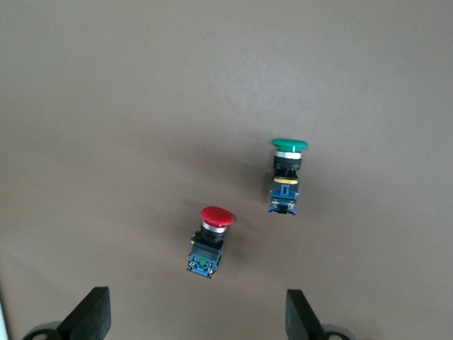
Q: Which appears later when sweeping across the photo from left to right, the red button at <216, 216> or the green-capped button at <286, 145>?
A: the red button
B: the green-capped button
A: B
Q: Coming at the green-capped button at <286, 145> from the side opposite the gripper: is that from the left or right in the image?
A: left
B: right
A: B
